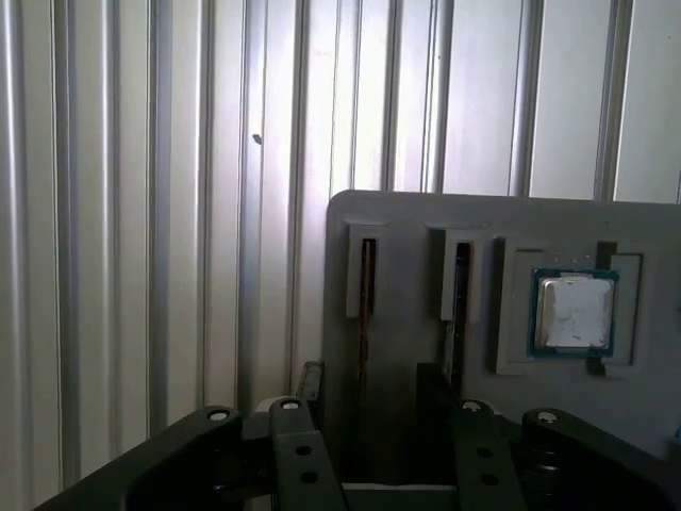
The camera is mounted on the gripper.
[request] At what distance from the camera does pixel [25, 44] appear? Use inches.
[reply] Around 6.9 inches
[request] depth from camera for pixel [304, 162]
Use inches.
[reply] Around 7.2 inches
[request] what is distance of pixel [383, 464] to the camera
Use inches.
[reply] Around 7.3 inches
[request] What's the z-distance of pixel [223, 305] from the camera? Use inches.
[reply] Around 7.4 inches
[request] Let me know the depth of pixel [646, 209]. Use inches.
[reply] Around 7.1 inches
[request] Looking at this photo, what's the depth of pixel [343, 343]? Use inches.
[reply] Around 7.2 inches
[request] What's the as-the-crow-flies distance from pixel [383, 464] to pixel [25, 44]? Use inches.
[reply] Around 9.3 inches
